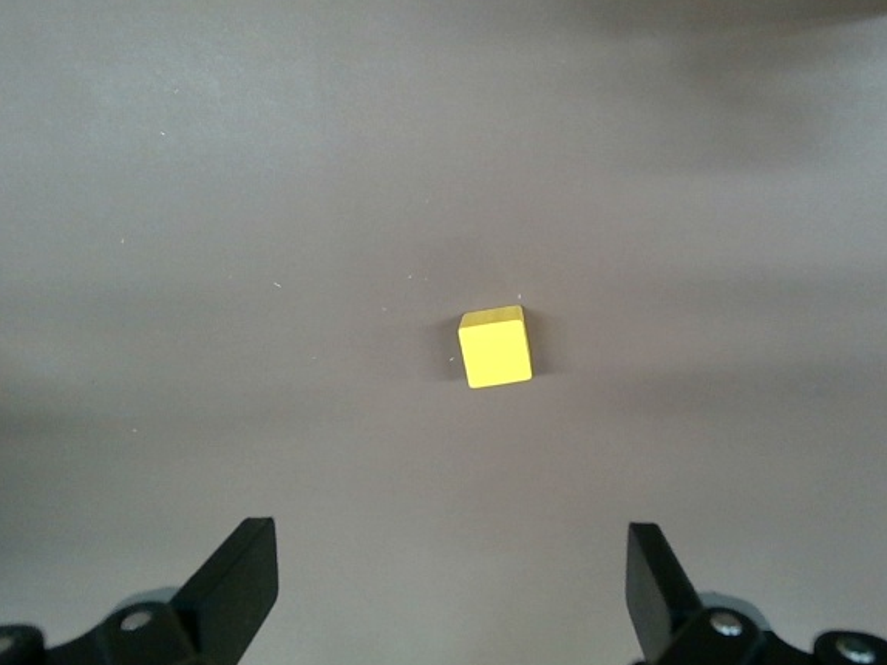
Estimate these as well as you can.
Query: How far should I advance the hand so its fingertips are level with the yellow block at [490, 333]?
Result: roughly 28.9 centimeters
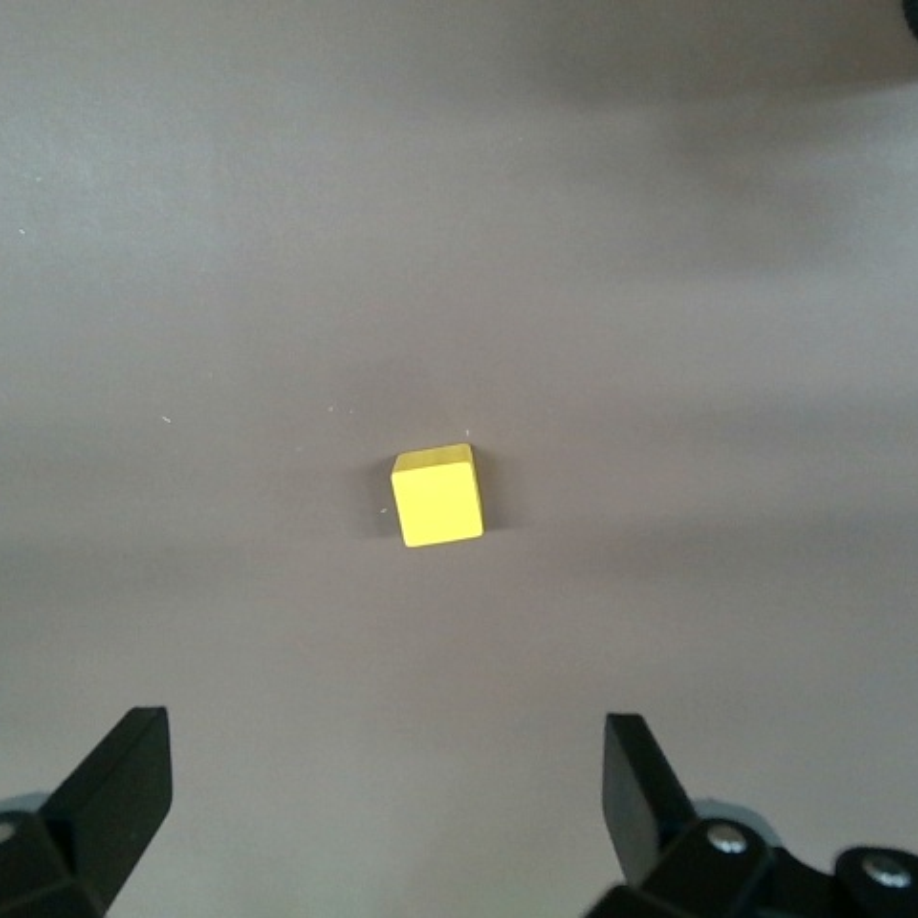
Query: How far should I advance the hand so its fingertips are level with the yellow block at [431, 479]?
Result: roughly 28.7 centimeters
